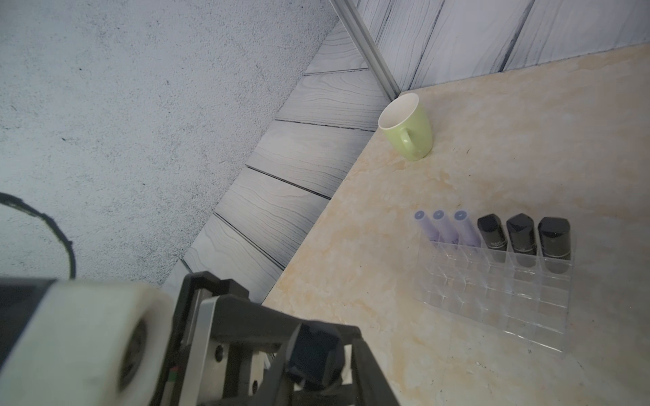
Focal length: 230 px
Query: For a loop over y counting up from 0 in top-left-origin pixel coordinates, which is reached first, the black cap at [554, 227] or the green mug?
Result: The green mug.
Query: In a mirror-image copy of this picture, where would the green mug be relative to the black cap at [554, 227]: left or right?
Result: Right.
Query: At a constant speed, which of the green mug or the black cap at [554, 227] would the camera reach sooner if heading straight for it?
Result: The black cap.
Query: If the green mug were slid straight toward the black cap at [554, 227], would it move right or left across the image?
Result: Right.
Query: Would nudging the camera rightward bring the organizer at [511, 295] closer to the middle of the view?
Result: Yes.
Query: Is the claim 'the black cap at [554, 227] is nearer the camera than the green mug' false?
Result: No.
